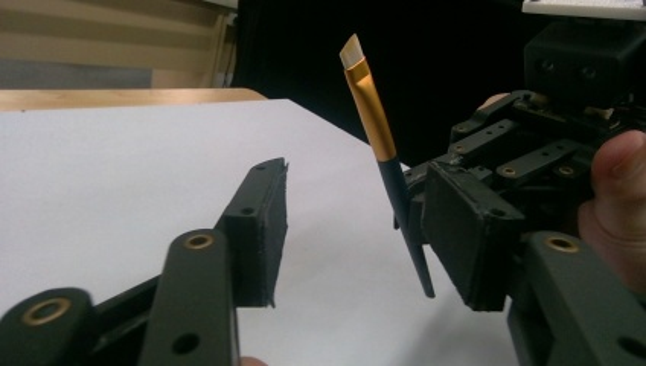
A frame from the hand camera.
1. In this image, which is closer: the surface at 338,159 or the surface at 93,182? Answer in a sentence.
The surface at 93,182 is in front.
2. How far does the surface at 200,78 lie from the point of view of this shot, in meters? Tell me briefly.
Maybe 1.803 m.
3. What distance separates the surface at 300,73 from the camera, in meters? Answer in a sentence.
That's 1.336 m.
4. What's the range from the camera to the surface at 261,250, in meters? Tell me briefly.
0.077 m or so.
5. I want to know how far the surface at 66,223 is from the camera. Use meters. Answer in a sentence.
It's about 0.224 m away.
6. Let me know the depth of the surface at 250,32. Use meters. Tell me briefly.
Estimated at 1.414 m.
